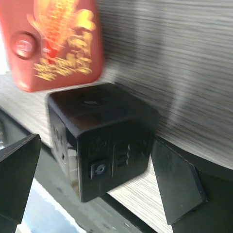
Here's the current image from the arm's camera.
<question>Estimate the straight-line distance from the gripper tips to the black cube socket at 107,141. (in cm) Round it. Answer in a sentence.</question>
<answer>I estimate 4 centimetres.</answer>
